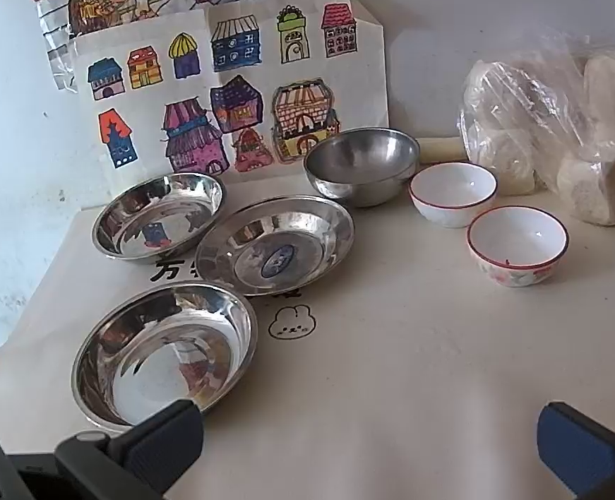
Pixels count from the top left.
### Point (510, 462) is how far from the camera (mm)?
298 millimeters

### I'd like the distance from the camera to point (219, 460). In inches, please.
13.8 inches

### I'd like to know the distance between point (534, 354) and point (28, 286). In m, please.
0.778 meters

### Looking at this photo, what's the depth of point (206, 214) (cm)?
60.8 centimeters

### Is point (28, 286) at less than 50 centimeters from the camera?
no

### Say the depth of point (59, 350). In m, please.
0.474 meters

